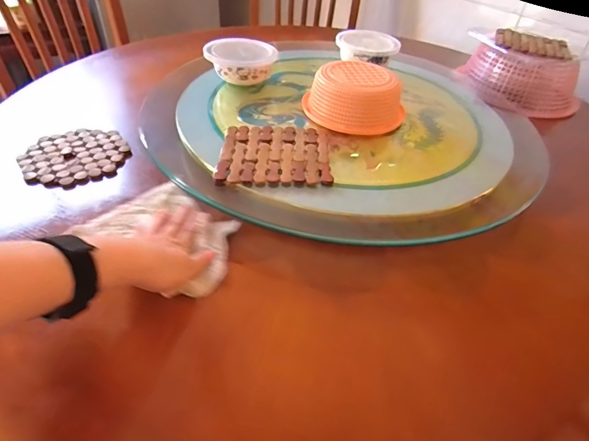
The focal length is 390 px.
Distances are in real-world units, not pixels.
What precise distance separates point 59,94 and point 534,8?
1288mm

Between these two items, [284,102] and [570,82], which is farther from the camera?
[570,82]

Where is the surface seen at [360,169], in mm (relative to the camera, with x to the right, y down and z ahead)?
(93, -72, 550)

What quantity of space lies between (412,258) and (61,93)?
773mm

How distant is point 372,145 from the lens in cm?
59.6

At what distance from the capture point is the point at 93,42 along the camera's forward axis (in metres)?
1.289

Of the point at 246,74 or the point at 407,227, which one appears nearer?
the point at 407,227

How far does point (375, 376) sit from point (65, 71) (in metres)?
0.860

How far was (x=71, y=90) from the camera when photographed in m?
0.833

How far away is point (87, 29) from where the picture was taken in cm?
125.3

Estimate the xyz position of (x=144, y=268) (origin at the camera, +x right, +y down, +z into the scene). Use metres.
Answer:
(-0.136, 0.044, 0.360)

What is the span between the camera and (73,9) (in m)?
1.203

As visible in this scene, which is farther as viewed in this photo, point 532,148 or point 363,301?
point 532,148

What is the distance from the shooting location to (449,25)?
1293 mm

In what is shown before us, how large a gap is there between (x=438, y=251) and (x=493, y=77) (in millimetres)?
535

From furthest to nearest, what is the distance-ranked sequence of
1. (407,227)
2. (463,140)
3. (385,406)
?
(463,140), (407,227), (385,406)

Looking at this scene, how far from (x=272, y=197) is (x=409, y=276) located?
198 mm

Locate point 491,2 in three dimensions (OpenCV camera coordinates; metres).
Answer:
(0.607, -0.673, 1.185)

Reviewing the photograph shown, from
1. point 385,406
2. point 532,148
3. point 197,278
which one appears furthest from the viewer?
point 532,148

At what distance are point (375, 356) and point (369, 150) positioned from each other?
31.2 centimetres

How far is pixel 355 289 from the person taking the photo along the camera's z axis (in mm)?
452

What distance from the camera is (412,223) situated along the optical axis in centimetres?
48.2

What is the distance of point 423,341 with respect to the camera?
0.406 metres
